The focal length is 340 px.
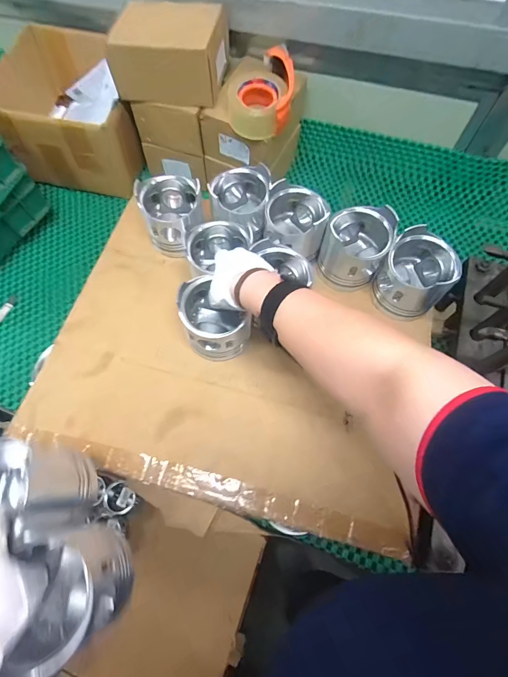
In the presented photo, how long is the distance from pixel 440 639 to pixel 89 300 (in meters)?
0.634

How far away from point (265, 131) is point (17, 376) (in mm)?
689

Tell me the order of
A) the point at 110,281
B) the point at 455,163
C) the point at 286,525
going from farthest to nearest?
the point at 455,163 → the point at 110,281 → the point at 286,525

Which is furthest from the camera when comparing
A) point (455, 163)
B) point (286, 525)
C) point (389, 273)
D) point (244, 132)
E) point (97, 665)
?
point (97, 665)

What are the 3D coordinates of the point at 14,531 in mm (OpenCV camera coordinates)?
(-232, 188, 311)

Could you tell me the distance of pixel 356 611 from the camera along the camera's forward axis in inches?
10.67

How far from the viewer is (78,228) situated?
2.740 feet

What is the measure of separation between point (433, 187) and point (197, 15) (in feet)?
2.175

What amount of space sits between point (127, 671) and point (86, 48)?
5.947 ft

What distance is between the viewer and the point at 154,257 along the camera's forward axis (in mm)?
642

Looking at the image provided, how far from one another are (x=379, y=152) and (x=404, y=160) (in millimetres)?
69

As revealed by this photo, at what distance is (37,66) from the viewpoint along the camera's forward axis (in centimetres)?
89.6

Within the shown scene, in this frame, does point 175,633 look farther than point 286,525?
Yes

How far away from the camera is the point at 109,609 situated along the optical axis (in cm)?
30.2

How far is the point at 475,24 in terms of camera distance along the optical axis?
61.4 cm

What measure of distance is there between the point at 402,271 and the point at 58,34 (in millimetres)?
1044

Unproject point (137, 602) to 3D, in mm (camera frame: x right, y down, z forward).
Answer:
(-392, 887, 1077)

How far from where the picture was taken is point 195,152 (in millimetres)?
788

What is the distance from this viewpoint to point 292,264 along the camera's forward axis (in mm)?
531

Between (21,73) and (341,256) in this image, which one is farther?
(21,73)

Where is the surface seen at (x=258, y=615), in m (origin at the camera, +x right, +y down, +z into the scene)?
(0.012, 0.922, 1.081)

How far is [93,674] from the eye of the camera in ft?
3.226

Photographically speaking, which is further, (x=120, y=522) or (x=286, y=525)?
(x=120, y=522)
